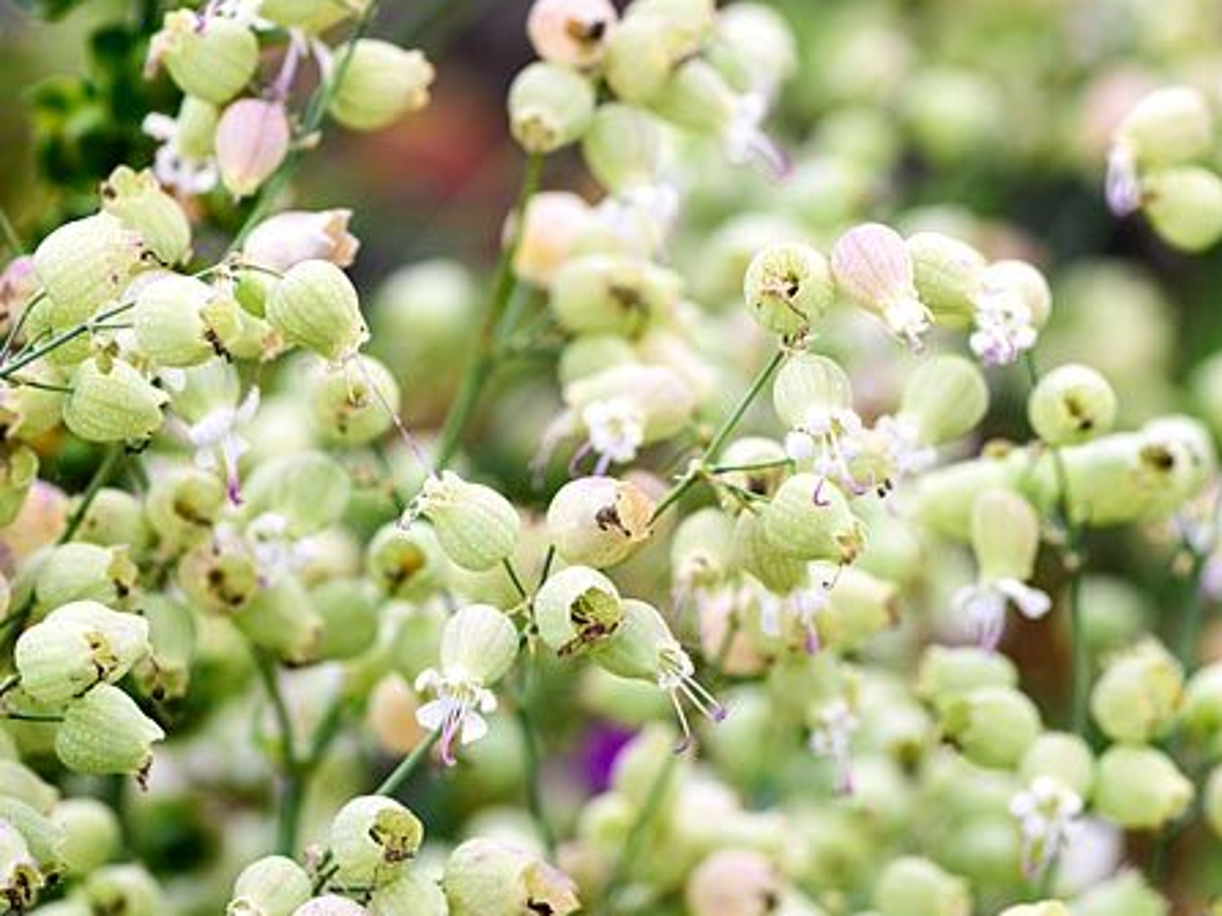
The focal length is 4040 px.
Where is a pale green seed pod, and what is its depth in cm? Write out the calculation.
Pixel: (507, 892)
Opposite edges: (444, 870), (572, 911)
Span in pixels = √((572 − 444)² + (911 − 870)²) = 134 px
True span ≈ 1.5 cm
Depth = focal length × true span / span in pixels = 4040 × 1.5 / 134 = 45.2 cm
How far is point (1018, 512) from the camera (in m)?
0.499
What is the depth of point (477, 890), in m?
0.437
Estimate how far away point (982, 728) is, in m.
0.505
